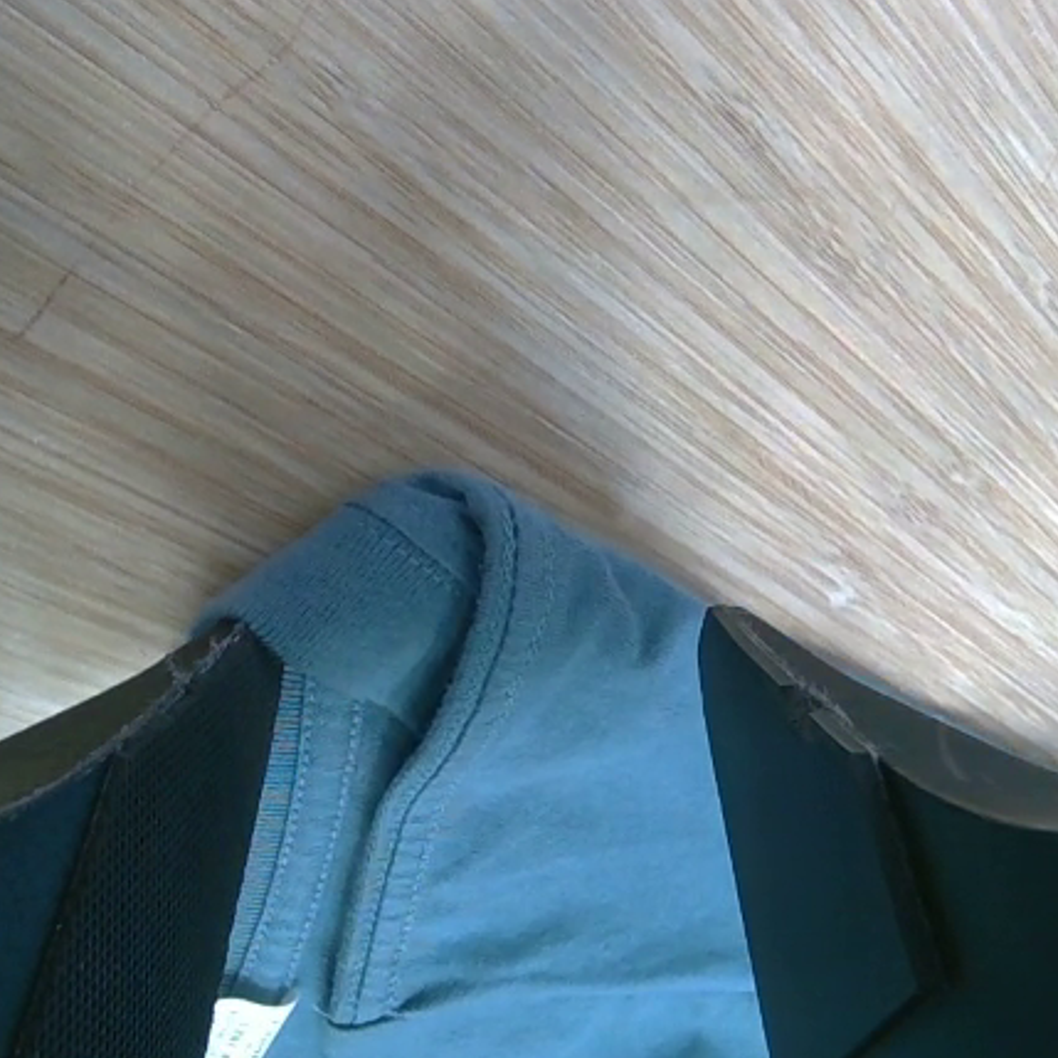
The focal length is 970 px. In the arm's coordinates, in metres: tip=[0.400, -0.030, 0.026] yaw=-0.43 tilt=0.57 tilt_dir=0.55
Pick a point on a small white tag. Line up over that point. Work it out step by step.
Small white tag: at (245, 1029)
Where the gripper would land: (491, 615)
Error right in the image ≈ -0.045 m
Error up in the image ≈ -0.088 m
Image right, in the arm's axes = (cos(yaw), sin(yaw)) = (cos(-0.43), sin(-0.43)) = (0.909, -0.417)
Image up, in the arm's axes = (-sin(yaw), cos(yaw)) = (0.417, 0.909)
Move = error right · image right + error up · image up = -0.045 · (0.909, -0.417) + (-0.088) · (0.417, 0.909) = (-0.078, -0.061) m
Target = tip + move = (0.400, -0.030) + (-0.078, -0.061) = (0.322, -0.091) m
Length of the move = √((-0.078)² + (-0.061)²) = 0.099 m
Lined up already (within 0.02 m)? 0.099 ≥ 0.02, so no
